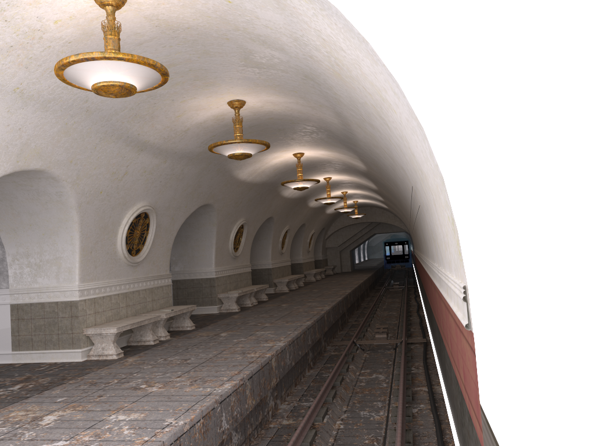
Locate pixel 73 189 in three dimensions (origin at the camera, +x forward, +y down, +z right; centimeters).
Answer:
(775, -51, -337)

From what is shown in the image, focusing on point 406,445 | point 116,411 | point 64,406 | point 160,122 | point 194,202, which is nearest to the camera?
point 116,411

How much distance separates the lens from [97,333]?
8290 mm

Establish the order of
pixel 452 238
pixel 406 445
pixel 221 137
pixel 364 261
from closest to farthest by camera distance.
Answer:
pixel 452 238, pixel 406 445, pixel 221 137, pixel 364 261

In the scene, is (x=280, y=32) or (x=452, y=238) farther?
(x=280, y=32)

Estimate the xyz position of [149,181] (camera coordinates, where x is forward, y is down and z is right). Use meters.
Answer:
(9.61, -0.78, -2.76)

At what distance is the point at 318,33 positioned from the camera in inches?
166

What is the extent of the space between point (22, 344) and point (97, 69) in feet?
19.5

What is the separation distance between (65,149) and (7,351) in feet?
12.5

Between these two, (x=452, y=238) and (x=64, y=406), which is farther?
(x=64, y=406)

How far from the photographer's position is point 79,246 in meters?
8.34

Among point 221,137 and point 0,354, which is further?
point 221,137

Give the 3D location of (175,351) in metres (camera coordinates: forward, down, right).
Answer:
(8.55, 2.13, -2.03)

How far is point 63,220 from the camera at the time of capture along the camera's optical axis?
817 cm

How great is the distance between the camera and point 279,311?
1340 cm

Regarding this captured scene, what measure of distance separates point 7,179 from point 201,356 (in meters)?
3.82

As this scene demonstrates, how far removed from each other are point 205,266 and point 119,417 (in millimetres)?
9271

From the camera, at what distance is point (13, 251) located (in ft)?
28.1

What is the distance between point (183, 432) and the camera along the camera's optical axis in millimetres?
4677

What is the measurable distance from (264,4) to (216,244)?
1040 cm

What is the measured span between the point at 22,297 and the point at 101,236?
5.24ft

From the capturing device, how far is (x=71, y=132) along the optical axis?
694cm

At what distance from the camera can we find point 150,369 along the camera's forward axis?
7.24 metres
